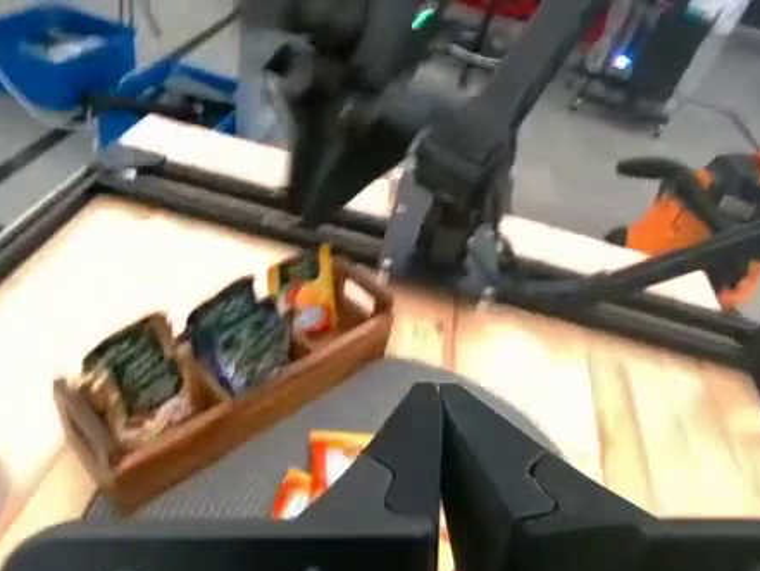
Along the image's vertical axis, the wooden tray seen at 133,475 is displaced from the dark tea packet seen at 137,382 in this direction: down.
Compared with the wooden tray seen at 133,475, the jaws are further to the right in the image.
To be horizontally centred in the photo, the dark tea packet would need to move right.
